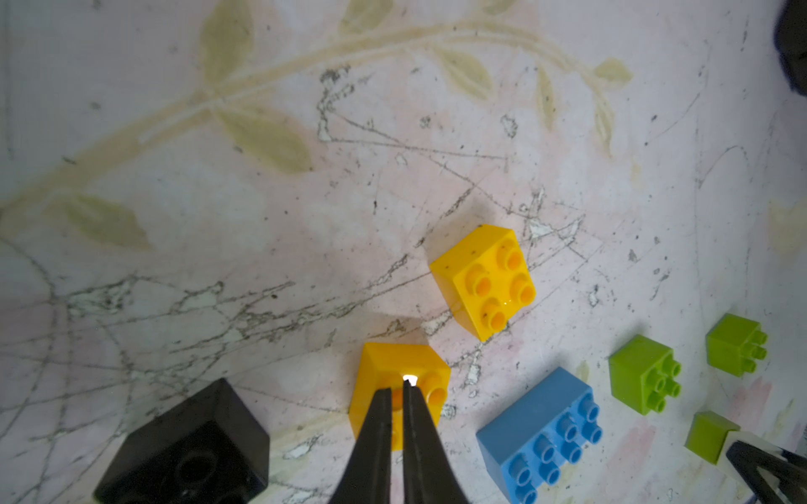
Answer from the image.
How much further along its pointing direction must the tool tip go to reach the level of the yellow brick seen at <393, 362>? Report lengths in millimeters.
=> 12
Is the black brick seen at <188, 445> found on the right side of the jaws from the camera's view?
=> No.
